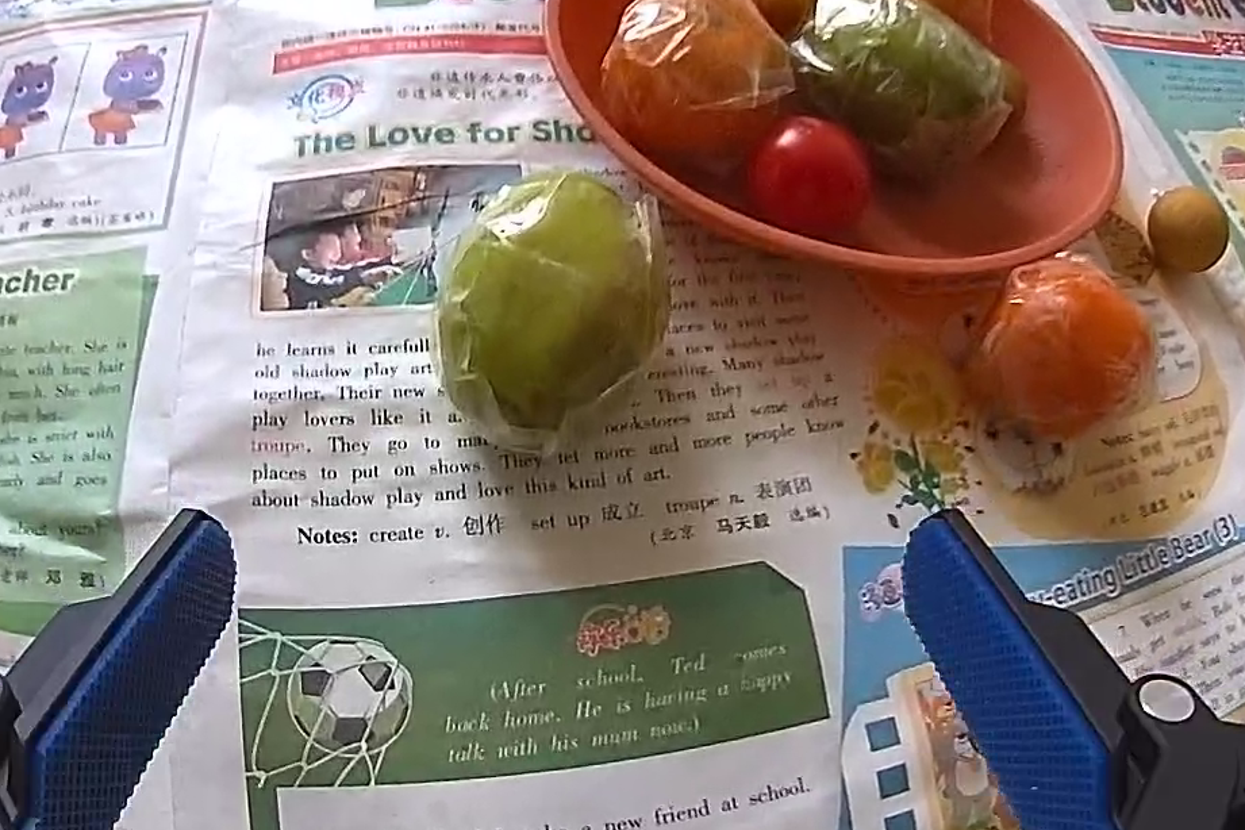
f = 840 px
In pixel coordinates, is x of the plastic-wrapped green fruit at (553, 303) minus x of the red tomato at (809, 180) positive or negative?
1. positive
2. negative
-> 2
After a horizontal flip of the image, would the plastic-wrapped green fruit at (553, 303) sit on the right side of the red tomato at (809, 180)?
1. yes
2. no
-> 1
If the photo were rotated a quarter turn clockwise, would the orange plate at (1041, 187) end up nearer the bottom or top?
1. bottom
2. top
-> 1
